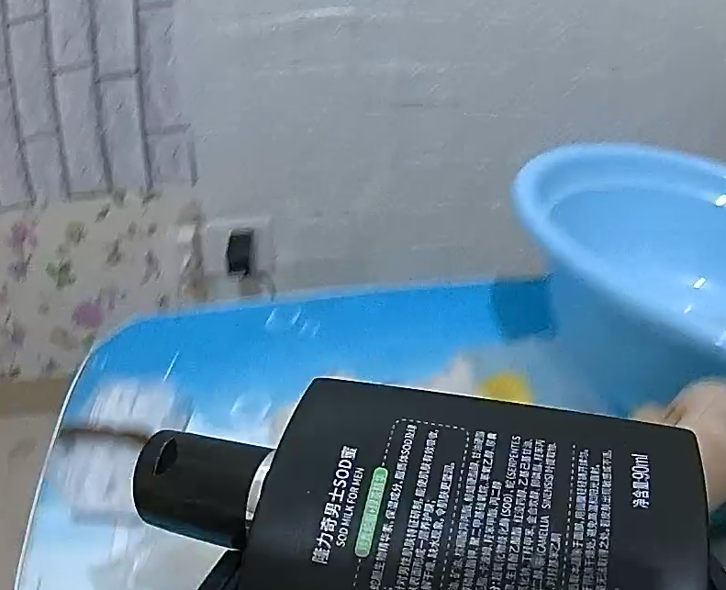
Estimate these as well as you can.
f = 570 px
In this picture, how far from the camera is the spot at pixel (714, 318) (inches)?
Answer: 13.1 in
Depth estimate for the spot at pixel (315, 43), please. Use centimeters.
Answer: 72.2 cm
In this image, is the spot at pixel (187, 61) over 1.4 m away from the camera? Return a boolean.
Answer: false
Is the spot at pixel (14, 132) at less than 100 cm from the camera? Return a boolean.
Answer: true
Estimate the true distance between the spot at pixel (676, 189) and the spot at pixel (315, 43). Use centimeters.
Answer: 53.8 cm
